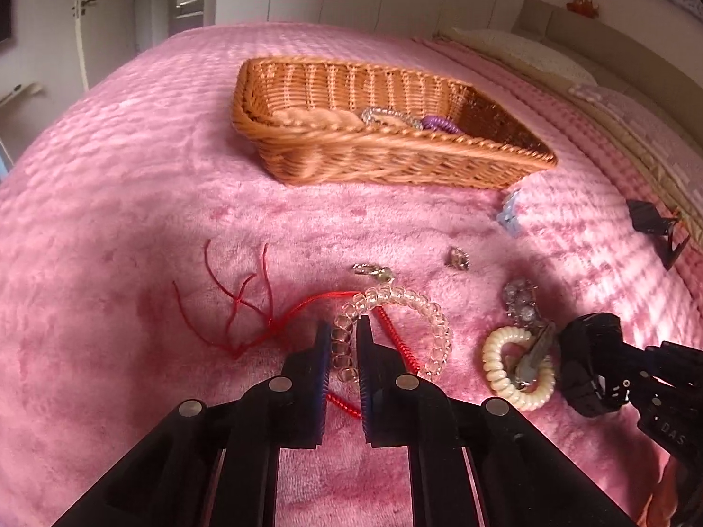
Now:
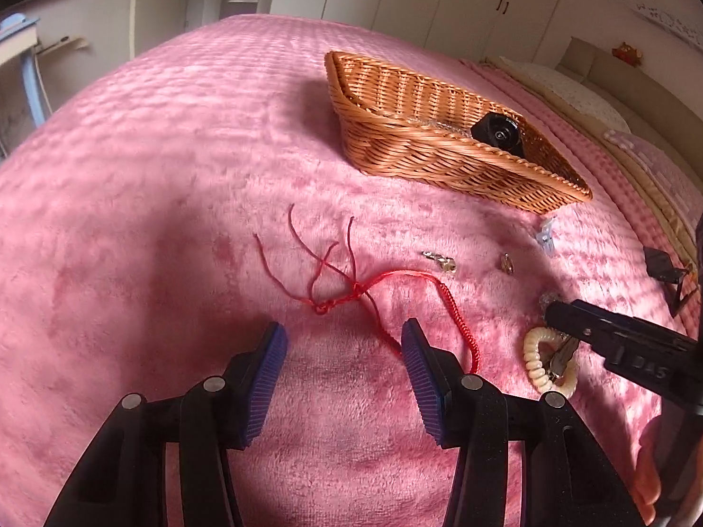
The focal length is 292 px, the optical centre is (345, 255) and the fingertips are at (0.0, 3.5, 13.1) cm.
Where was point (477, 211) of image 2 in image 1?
[422, 202]
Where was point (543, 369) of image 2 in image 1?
[507, 379]
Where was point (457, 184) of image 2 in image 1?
[396, 177]
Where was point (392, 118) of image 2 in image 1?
[294, 126]
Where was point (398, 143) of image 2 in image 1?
[309, 151]
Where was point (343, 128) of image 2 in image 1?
[254, 145]
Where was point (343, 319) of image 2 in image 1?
[260, 360]
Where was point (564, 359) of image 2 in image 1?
[537, 359]
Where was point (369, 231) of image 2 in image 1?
[290, 253]
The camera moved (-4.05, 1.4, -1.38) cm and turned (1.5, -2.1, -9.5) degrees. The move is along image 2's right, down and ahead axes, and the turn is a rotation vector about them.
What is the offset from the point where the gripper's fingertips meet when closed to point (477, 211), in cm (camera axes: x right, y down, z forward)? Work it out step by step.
In image 1: (422, 202)
Lens distortion: too large to triangulate
Depth ~ 23.4 cm
Right of the camera ~ 11.5 cm
Down from the camera ~ -3.8 cm
Offset = (right, down, depth) - fingertips = (11.5, -3.8, 23.4) - (0.0, 3.5, 13.1) = (11.5, -7.3, 10.3) cm
Is that point where the fingertips would close? no
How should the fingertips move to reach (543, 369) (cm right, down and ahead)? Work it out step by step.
In image 1: (507, 379)
Lens distortion: large, but it has little effect on this depth
With the camera's turn undone = (507, 379) rotated by (-1.5, 2.1, 9.5) degrees = (499, 418)
Disparity in y = 418 - 369 = 49 px
Pixels from centre = 418 - 255 = 163 px
Depth = (focal length * move down - pixels from centre * move ahead) / disparity = (292 * 1.4 - 163 * (-1.38)) / 49 = (408.8 - (-224.94)) / 49 = 633.74 / 49 = 12.9 cm
Right of the camera ~ 11.3 cm
Down from the camera ~ 6.5 cm
Offset = (right, down, depth) - fingertips = (11.3, 6.5, 12.9) - (0.0, 3.5, 13.1) = (11.3, 3.0, -0.2) cm
Is that point where the fingertips would close? no
